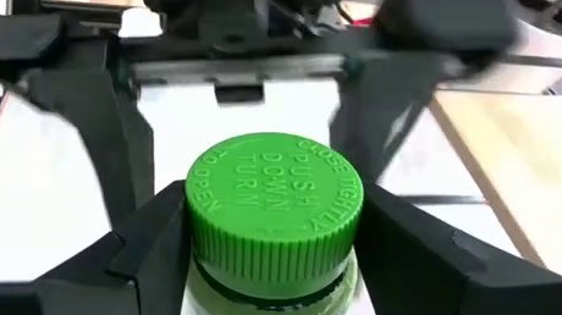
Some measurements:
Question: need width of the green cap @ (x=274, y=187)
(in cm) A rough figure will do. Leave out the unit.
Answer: 4

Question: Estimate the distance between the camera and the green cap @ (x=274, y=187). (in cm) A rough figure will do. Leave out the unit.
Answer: 9

